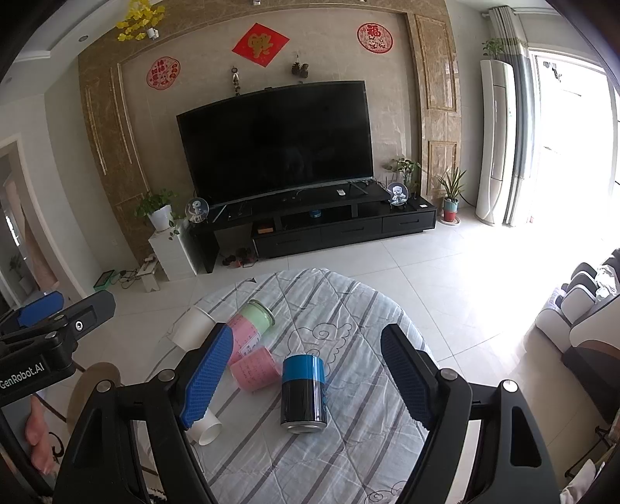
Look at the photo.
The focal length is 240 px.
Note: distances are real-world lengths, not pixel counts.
distance the point at [332, 136] to the point at [438, 210] - 1.33 m
distance from camera to the point at [402, 261] - 1.67 m
the point at [402, 261] / the point at [130, 154] distance - 2.38 m
the point at [360, 278] depth - 1.59 m
depth reading for the point at [261, 173] - 1.71 m
the point at [211, 195]–the point at [261, 173] distance - 0.44 m
the point at [438, 210] rearward offset from the point at [332, 136] - 0.53 m
